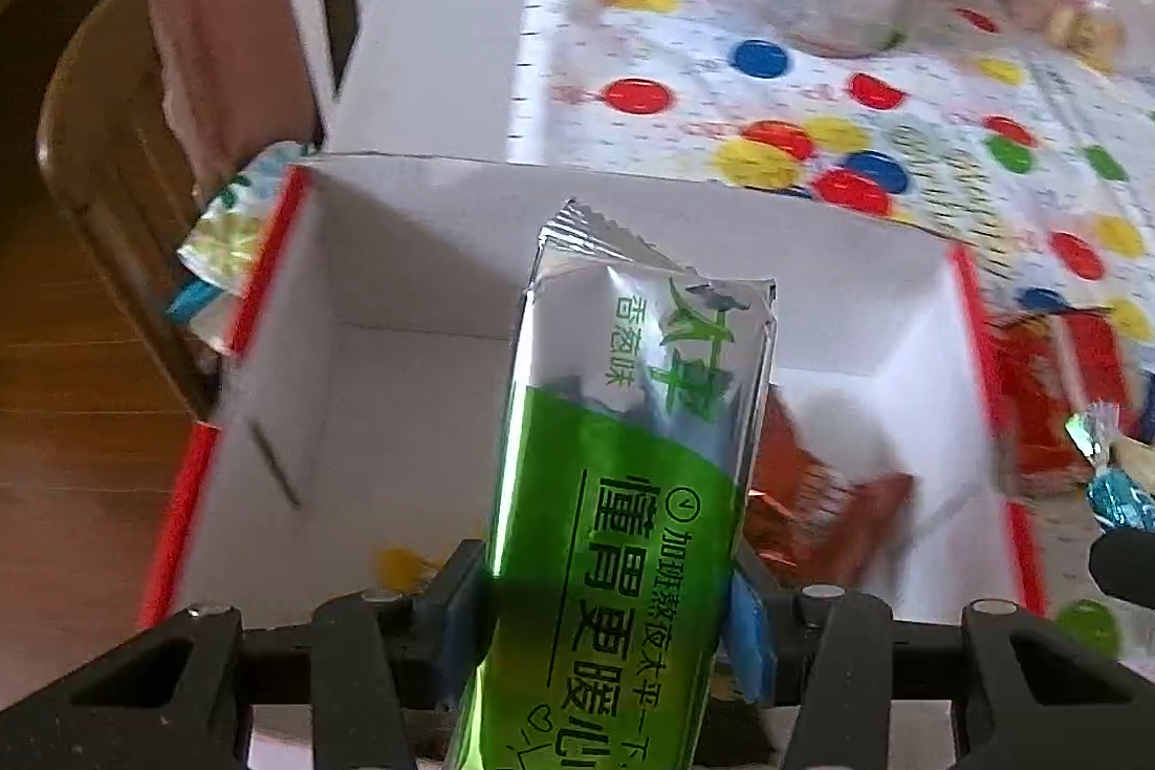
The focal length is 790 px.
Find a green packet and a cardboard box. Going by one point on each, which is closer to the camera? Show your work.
Green packet: at (641, 364), depth ≈ 11.1 cm
Cardboard box: at (350, 434), depth ≈ 32.7 cm
Comparison: 11.1 < 32.7
Answer: green packet
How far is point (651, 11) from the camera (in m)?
0.531
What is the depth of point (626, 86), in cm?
47.9
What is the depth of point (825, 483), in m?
0.276
